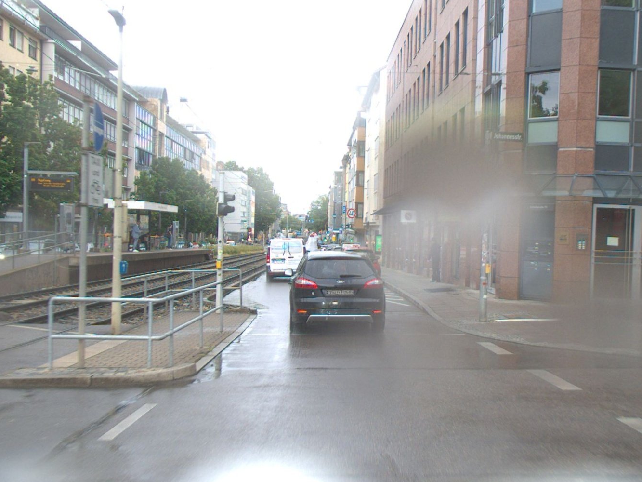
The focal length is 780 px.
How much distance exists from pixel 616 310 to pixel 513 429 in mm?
11915

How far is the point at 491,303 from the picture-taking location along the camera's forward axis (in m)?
19.4

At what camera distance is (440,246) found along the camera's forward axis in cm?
3094

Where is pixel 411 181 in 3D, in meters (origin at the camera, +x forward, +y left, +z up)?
(42.21, -4.91, 3.08)

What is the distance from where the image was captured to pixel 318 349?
12024 mm

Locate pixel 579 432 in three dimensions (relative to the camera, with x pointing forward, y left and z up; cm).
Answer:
(671, -228, -161)

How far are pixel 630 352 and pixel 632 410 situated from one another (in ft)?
13.9

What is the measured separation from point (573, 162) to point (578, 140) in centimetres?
54

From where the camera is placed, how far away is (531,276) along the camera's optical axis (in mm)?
20578

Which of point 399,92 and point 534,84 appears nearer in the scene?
point 534,84

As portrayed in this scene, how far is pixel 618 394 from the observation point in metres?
8.22

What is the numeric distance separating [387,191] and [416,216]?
18.0 meters

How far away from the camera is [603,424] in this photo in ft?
22.5

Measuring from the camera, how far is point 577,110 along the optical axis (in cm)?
1952

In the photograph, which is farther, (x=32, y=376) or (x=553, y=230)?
(x=553, y=230)

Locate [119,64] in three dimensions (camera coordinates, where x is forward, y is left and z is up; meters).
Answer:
(13.72, 3.47, 2.90)

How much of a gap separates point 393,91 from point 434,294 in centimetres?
3413

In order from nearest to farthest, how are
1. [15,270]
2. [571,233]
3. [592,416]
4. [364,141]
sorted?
1. [592,416]
2. [571,233]
3. [15,270]
4. [364,141]

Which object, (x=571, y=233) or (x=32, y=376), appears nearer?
(x=32, y=376)

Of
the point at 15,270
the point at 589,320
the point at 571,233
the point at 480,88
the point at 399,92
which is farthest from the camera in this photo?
the point at 399,92

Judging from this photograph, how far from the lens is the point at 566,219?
19687 mm

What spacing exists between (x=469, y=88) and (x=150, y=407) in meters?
21.0

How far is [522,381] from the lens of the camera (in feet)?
29.7
